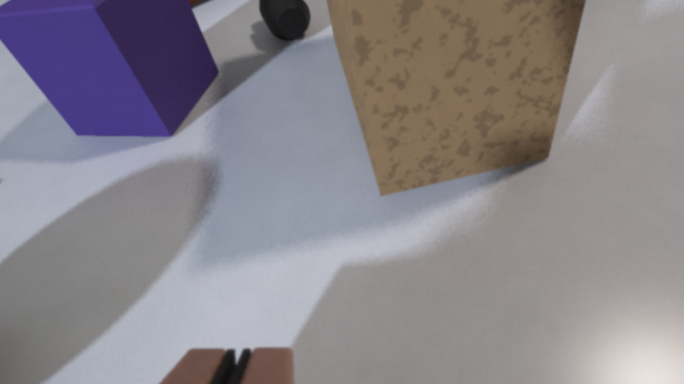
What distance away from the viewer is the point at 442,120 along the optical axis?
0.364ft

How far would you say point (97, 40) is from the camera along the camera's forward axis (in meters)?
0.142

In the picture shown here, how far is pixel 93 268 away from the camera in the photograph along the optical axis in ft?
0.425

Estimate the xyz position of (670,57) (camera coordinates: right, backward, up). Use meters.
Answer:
(0.117, -0.151, 0.048)

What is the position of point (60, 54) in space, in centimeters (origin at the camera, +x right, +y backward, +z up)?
(-10.1, -15.1, 4.9)

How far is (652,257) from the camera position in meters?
0.100

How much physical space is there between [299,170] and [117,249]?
6.3 cm

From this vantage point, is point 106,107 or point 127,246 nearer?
point 127,246

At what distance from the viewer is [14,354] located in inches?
4.46

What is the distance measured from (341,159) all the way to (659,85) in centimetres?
11.0

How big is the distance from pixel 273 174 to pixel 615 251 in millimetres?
102

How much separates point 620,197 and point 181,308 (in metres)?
0.122

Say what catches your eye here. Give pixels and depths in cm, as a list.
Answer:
- block (112, 60): 14.7 cm
- plug (285, 16): 19.7 cm

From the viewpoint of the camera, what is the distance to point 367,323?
0.102 meters

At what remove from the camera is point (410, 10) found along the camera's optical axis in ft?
0.292

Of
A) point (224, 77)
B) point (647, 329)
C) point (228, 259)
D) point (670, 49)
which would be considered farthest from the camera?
point (224, 77)

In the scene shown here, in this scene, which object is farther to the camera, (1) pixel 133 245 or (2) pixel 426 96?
(1) pixel 133 245

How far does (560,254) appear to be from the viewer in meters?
0.105
